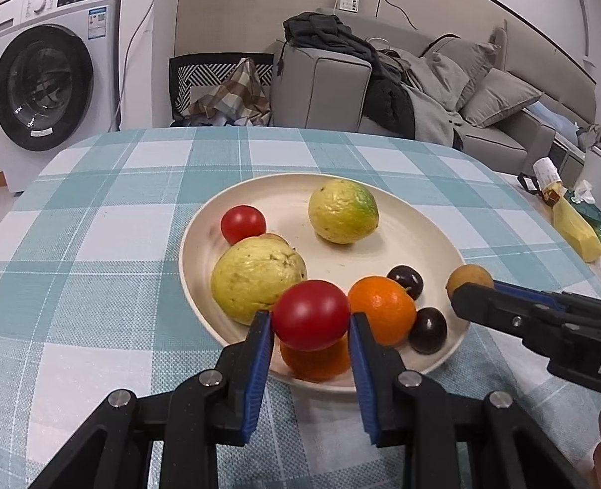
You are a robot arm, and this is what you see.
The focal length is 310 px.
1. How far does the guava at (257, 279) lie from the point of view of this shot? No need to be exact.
Around 0.14 m
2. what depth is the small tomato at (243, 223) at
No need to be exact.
Around 0.20 m
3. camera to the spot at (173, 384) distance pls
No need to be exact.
Around 0.14 m
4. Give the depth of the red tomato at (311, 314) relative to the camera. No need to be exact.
Around 0.11 m
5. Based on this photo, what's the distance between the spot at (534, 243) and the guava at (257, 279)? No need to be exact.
Around 0.34 m
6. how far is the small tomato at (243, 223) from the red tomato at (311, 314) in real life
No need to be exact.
Around 0.11 m
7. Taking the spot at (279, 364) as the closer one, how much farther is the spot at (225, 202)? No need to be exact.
Around 0.09 m
